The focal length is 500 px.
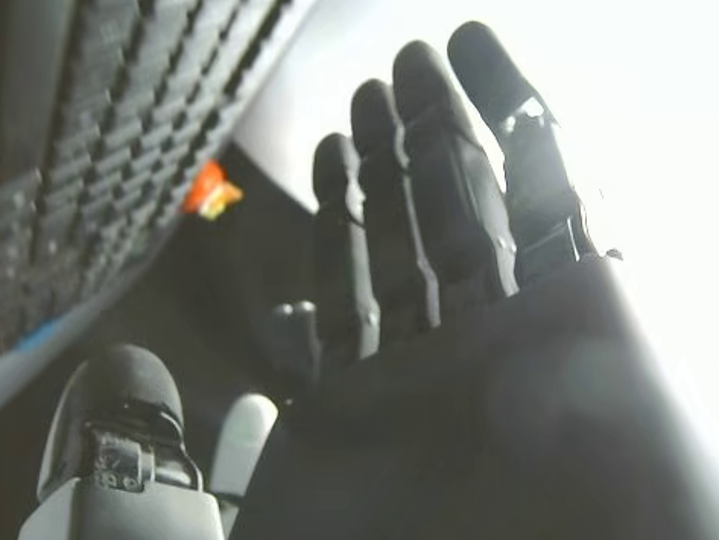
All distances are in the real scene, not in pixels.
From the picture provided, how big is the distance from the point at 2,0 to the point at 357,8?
42.7 centimetres

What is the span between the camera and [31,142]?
15.7cm

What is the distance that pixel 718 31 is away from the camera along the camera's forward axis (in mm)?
366

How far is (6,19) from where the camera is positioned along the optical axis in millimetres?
107

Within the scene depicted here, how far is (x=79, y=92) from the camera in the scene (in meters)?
0.15

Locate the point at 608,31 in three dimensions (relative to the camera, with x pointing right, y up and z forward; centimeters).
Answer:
(20.4, 19.5, 39.8)

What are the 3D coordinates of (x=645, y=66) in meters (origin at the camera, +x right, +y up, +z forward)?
(0.236, 0.169, 0.402)

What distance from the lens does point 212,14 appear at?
0.557 feet

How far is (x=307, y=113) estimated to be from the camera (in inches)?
22.86

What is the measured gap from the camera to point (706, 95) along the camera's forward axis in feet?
1.30

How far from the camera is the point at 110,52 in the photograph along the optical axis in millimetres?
146

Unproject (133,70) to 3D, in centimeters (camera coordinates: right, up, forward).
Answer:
(-7.3, 6.5, 16.4)

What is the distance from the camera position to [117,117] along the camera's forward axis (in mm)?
185
